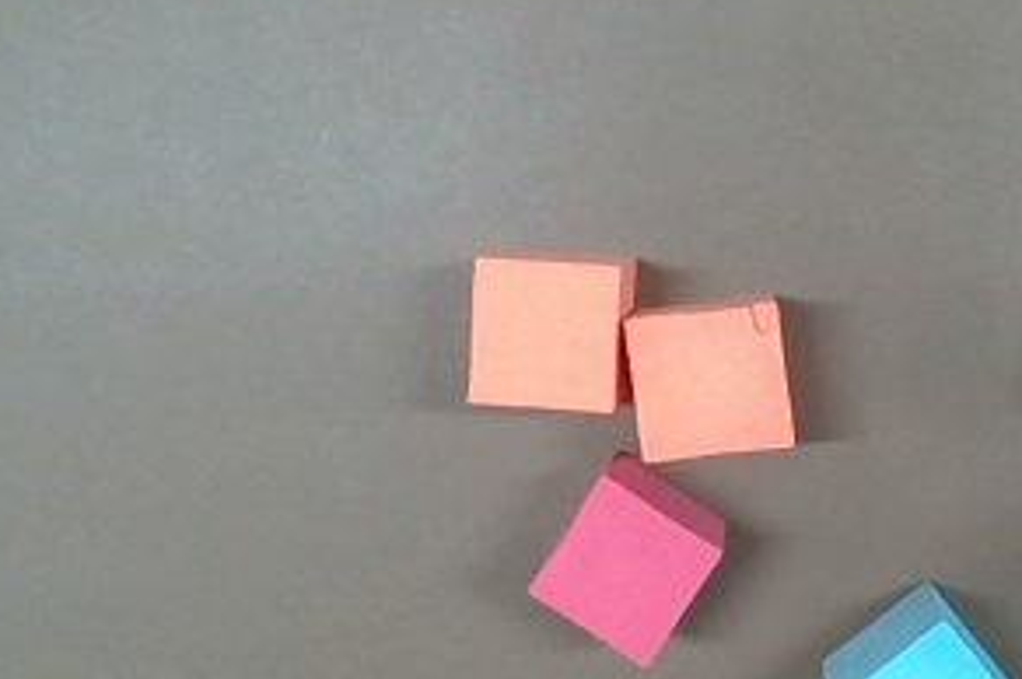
(1) Which is nearer to bumping into the top border of the picture: the orange block @ (x=708, y=365) or the pinkish-red block @ (x=638, y=551)?
Solution: the orange block
(2) Imagine wiping the image blank with a sideways stroke beginning at the left border. Does the orange block @ (x=708, y=365) vanish ahead of the centre point?
Solution: no
(3) If the camera rolled a full turn around its lens axis, which side of the image would the orange block @ (x=708, y=365) be on, left or right?
Solution: right
